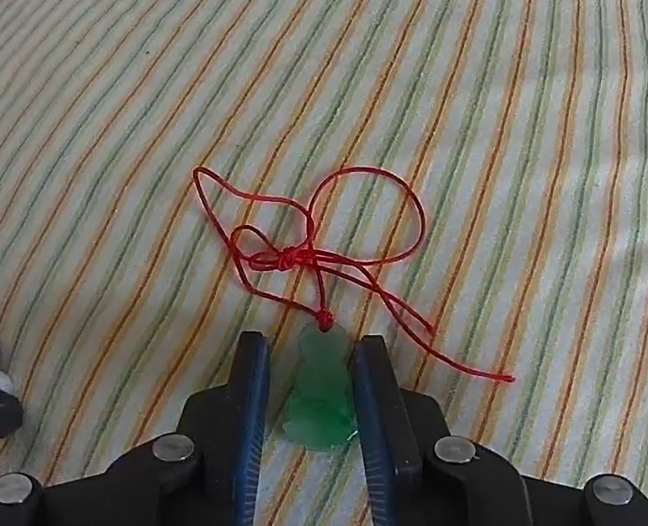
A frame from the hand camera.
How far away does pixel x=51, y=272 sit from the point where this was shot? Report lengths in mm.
About 138 millimeters

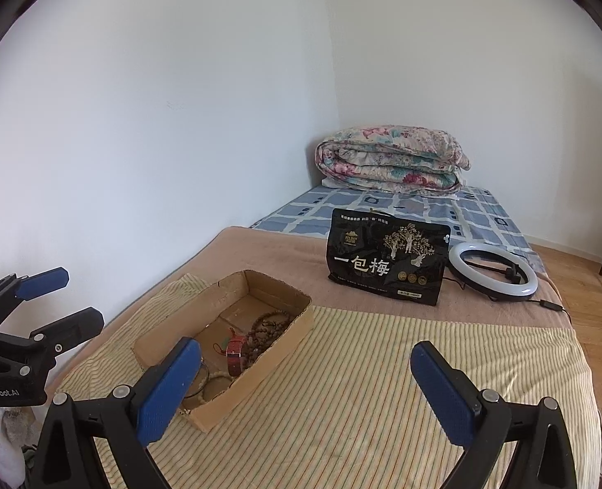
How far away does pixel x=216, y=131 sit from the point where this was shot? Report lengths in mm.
About 691 millimeters

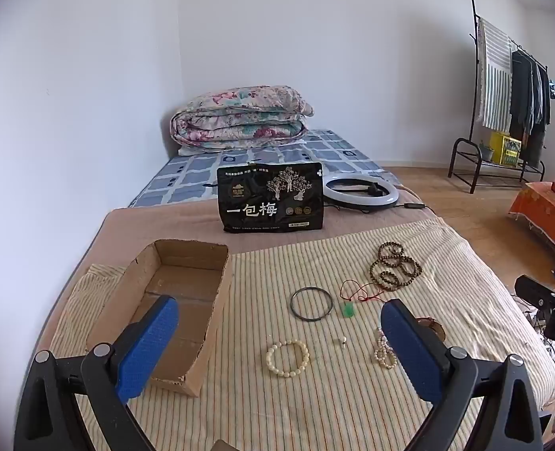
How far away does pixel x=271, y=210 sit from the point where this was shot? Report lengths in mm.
About 553 millimeters

